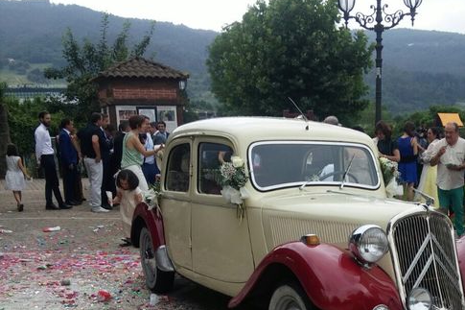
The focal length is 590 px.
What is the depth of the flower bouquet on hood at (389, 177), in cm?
541.8
